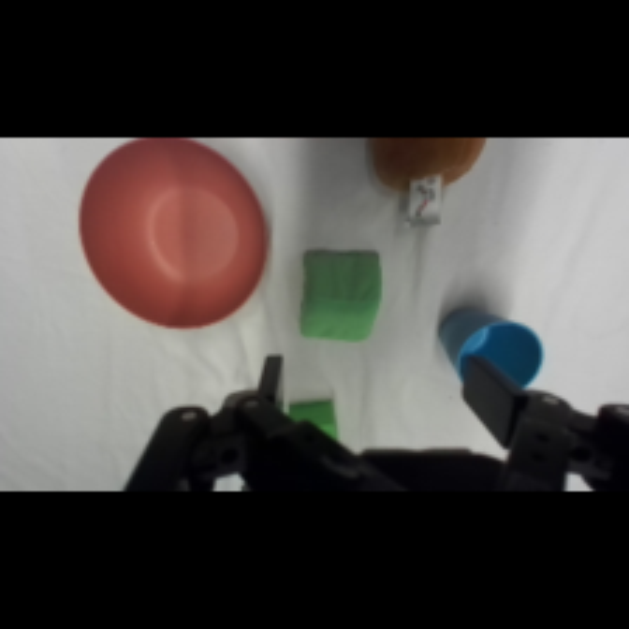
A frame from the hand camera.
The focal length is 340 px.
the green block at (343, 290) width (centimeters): 8
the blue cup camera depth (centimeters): 35
